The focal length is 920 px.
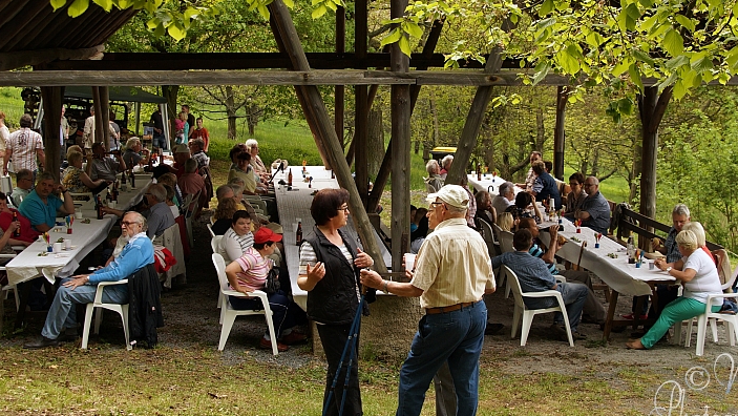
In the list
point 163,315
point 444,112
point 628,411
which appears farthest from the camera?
point 444,112

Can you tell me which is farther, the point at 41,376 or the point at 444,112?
the point at 444,112

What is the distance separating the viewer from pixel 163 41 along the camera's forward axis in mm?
20177

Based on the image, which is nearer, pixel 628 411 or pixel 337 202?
pixel 337 202

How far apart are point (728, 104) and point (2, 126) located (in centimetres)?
1506

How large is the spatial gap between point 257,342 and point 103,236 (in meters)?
2.62

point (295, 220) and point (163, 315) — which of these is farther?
point (295, 220)

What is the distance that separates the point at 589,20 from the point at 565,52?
3.34 ft

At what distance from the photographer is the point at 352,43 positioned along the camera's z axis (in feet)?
76.1

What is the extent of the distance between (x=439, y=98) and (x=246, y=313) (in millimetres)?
19832

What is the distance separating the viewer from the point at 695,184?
58.1ft

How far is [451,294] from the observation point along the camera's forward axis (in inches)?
188

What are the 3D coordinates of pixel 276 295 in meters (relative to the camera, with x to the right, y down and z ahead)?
(-0.82, 0.78, 8.16)

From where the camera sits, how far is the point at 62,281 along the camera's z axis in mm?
8160

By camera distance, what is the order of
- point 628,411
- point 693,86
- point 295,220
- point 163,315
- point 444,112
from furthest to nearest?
point 444,112 → point 295,220 → point 163,315 → point 628,411 → point 693,86

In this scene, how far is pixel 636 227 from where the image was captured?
11.8m

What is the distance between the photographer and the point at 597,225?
11842mm

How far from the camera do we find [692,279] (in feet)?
27.1

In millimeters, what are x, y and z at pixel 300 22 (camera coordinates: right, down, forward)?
(-1531, -4157, 20464)

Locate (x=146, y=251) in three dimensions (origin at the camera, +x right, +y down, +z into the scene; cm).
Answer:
(-193, 38, 791)

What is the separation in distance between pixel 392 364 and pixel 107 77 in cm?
345

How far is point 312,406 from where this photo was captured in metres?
6.32

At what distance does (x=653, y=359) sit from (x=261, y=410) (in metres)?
3.86
